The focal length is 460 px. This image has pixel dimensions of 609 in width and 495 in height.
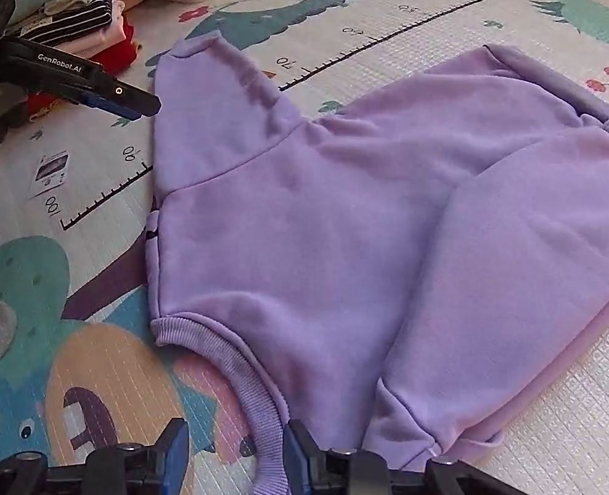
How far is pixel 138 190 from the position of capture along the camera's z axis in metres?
0.41

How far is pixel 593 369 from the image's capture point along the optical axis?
0.23m

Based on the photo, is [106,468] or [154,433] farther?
[154,433]

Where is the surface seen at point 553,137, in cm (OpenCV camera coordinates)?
(19.3, -9.1, 31.1)

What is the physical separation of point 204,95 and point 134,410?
34.8 centimetres

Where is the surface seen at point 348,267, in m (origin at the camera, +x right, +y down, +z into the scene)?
(0.029, 0.013, 0.299)

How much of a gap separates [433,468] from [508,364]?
0.504 feet

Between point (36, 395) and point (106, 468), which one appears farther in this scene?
point (36, 395)

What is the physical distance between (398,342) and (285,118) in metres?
0.24

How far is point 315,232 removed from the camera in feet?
1.06

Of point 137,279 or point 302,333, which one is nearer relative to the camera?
point 302,333

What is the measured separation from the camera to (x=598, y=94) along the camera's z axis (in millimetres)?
392

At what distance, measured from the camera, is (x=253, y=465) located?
0.780ft

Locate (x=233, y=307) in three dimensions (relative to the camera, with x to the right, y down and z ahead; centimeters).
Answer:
(-4.6, 3.8, 29.2)

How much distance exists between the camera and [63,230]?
40.6cm

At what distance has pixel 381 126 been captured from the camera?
38.4 cm

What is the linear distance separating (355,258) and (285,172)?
0.338ft

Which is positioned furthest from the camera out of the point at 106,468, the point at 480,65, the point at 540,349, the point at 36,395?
the point at 480,65

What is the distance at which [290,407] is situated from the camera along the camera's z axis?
243mm

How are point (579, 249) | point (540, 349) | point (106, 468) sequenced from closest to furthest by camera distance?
point (106, 468)
point (540, 349)
point (579, 249)

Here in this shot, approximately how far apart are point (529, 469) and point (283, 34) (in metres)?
0.55

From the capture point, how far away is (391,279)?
0.940 feet

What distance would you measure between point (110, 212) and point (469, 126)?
13.02 inches
